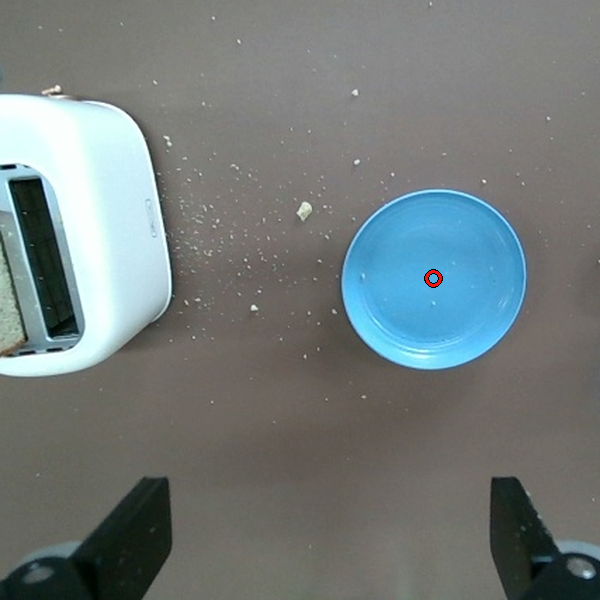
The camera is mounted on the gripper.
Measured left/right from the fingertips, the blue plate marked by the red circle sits 82 millimeters right.
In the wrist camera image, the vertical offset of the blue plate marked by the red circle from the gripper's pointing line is 29 millimeters up.
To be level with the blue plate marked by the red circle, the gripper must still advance 438 millimeters.
